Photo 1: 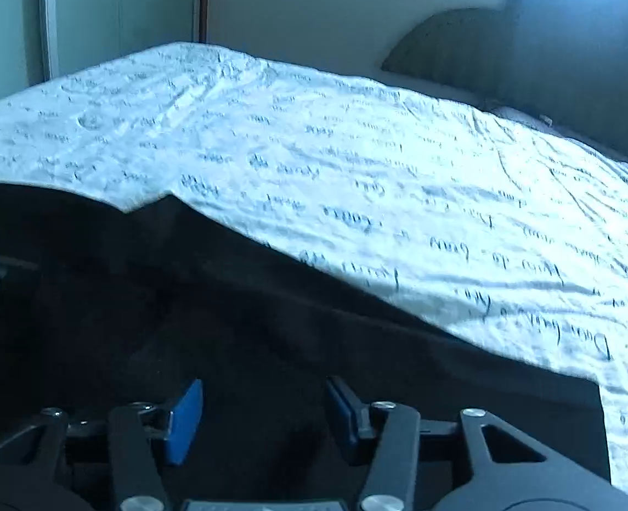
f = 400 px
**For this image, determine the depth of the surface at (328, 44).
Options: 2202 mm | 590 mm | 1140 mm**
1140 mm

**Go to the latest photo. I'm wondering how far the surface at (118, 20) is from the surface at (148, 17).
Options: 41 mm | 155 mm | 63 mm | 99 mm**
155 mm

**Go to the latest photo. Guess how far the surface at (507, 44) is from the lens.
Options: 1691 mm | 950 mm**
950 mm

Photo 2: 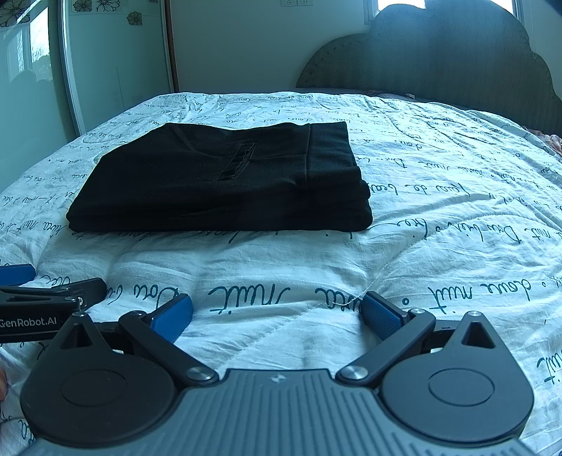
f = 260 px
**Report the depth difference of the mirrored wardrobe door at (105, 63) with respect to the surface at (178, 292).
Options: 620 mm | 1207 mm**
620 mm

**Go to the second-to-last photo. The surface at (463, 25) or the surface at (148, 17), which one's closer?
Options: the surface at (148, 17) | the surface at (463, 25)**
the surface at (463, 25)

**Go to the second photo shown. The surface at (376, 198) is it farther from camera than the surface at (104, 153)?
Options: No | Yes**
No

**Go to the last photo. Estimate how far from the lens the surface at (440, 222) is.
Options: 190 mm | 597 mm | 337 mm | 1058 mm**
190 mm

